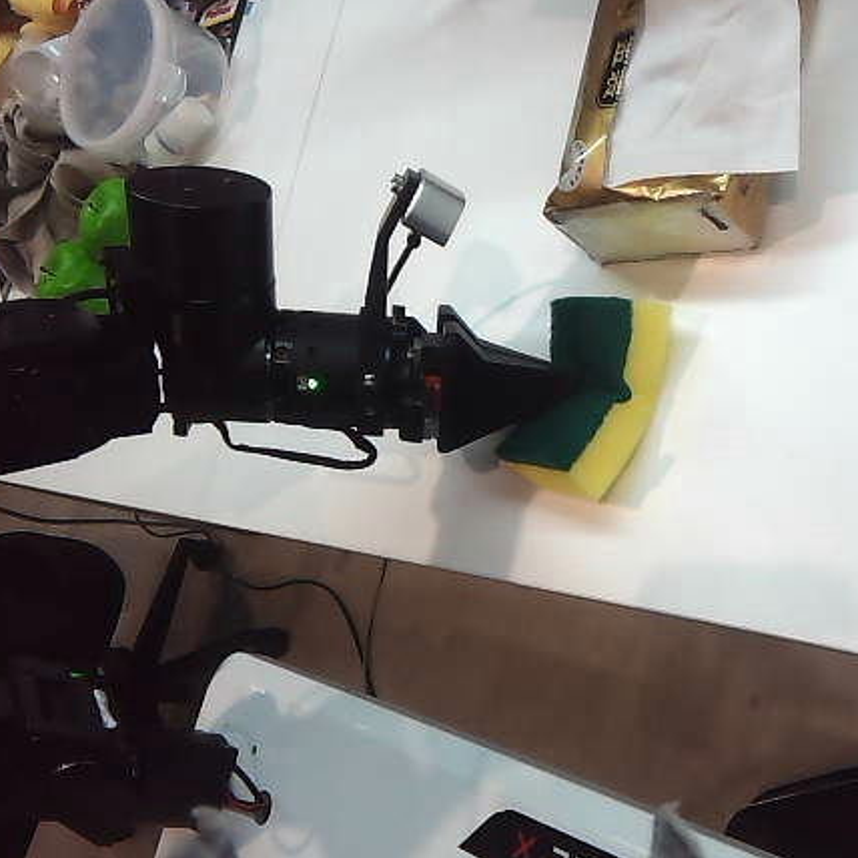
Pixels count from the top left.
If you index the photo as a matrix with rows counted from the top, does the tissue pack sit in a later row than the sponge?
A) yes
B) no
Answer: B
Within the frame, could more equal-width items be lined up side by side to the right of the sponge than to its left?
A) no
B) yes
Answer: A
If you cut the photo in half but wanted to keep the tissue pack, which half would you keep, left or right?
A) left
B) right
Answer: B
